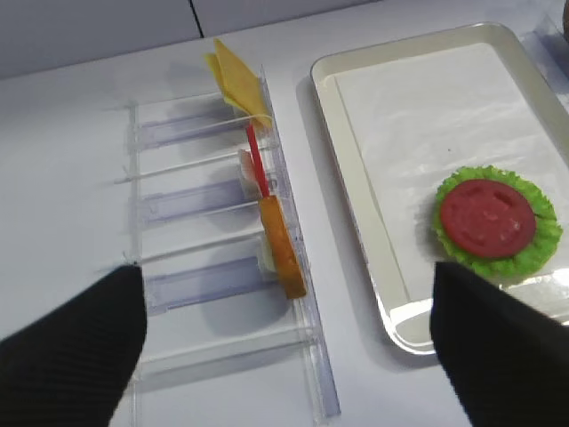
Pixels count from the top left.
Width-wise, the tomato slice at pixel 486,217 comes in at 8 cm.
